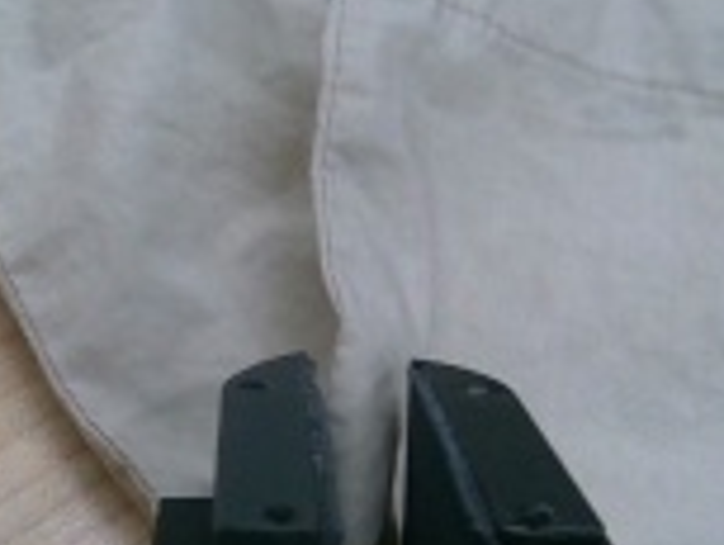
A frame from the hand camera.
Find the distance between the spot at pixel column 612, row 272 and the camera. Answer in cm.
13.2
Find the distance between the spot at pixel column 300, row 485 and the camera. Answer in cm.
7.6
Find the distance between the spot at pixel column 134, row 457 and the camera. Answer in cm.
9.7
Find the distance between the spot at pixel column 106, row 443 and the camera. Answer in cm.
9.9
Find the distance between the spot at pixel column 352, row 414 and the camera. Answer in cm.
10.0
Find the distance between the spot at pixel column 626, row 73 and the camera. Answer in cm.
16.8
